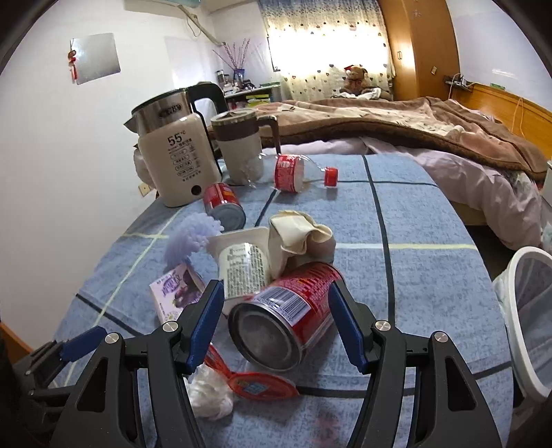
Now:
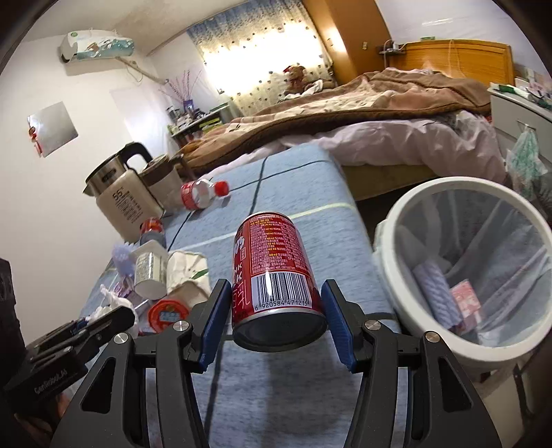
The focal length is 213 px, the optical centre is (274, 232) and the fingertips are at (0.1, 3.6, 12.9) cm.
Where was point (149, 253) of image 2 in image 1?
[251, 246]
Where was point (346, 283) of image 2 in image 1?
[494, 333]
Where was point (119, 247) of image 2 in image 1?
[194, 223]
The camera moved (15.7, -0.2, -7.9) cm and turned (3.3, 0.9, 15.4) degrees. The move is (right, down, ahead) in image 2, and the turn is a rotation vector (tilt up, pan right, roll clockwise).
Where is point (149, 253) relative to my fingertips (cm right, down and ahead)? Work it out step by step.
Match in image 1: (251, 246)
Lens distortion: too large to triangulate
Estimated depth ~ 25.9 cm
Right of the camera ~ -17.4 cm
Down from the camera ~ 2.9 cm
From the fingertips = (right, down, depth) - fingertips = (-17.4, 2.9, 25.9) - (0.1, 3.6, 12.9) = (-17.5, -0.7, 13.0) cm
Between the fingers? no
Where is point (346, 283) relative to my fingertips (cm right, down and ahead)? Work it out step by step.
Match in image 1: (494, 333)
Lens distortion: too large to triangulate
Estimated depth ~ 17.3 cm
Right of the camera ~ 6.2 cm
Down from the camera ~ 4.4 cm
From the fingertips = (right, down, depth) - fingertips = (6.2, 4.4, 17.3) - (0.1, 3.6, 12.9) = (6.1, 0.8, 4.4) cm
Between the fingers? no
